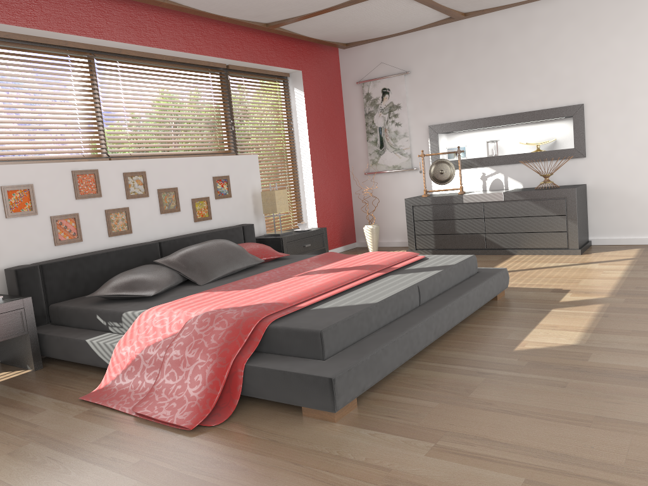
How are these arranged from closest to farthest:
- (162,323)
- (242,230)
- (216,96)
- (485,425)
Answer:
(485,425)
(162,323)
(242,230)
(216,96)

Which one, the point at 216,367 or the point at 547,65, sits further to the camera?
the point at 547,65

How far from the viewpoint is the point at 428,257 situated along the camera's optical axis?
3.85m

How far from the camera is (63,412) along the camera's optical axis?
2531 mm

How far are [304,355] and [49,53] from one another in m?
3.11

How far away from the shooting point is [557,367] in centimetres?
248

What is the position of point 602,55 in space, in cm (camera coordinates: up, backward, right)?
(175, -523, 259)

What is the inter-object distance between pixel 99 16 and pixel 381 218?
3819mm

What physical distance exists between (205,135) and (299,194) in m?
1.46

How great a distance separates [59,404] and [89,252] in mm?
1551

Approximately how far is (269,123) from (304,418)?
4.30 meters

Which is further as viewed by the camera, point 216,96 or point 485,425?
point 216,96

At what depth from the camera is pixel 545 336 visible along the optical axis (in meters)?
2.92

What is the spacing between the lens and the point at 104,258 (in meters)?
3.85

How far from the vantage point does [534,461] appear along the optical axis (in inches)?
68.5

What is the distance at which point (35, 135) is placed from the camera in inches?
157

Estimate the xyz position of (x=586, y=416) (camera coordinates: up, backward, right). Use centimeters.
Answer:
(-62, -200, 94)

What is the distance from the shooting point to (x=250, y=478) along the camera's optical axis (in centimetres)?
181

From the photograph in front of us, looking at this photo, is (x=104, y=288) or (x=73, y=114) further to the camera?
(x=73, y=114)

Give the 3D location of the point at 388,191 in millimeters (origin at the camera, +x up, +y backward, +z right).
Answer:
(617, -6708, 775)

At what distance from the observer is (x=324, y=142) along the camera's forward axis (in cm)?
654

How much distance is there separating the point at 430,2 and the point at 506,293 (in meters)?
2.73

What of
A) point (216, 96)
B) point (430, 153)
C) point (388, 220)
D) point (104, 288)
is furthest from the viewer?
point (388, 220)
